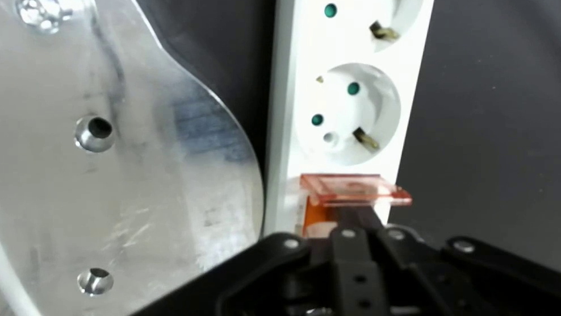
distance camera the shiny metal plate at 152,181 177 millimetres.
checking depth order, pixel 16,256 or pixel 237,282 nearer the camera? Pixel 237,282.
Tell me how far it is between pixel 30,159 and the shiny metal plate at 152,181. 48 millimetres.
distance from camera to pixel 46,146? 164 millimetres.
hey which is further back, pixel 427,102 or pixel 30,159 Pixel 427,102.
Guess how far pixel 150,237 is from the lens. 187 millimetres.
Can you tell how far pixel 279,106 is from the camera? 170 millimetres.
